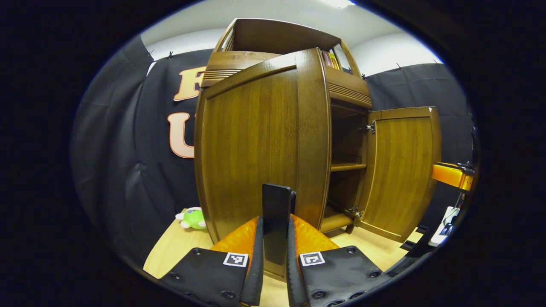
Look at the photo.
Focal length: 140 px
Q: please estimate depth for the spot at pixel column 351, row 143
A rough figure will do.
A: 0.50 m
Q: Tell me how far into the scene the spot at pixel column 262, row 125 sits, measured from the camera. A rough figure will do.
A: 0.18 m
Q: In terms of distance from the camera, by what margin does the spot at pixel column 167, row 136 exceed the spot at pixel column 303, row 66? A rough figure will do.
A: 0.56 m
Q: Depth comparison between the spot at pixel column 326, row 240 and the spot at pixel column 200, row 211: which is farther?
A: the spot at pixel column 200, row 211
